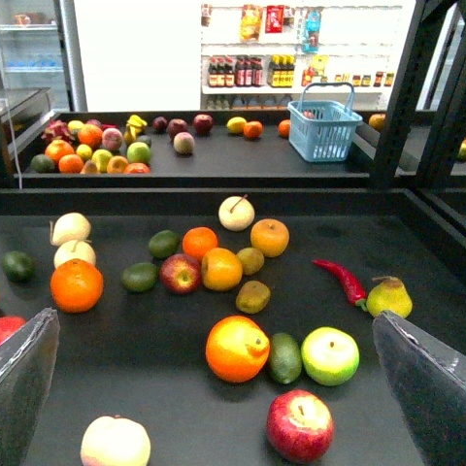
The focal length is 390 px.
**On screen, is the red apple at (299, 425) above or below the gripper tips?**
In the photo, the red apple at (299, 425) is below the gripper tips.

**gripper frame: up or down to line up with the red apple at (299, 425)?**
It's down in the gripper's frame.

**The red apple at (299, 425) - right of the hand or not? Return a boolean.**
true

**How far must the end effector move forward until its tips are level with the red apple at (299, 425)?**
Close to 21.3 centimetres.

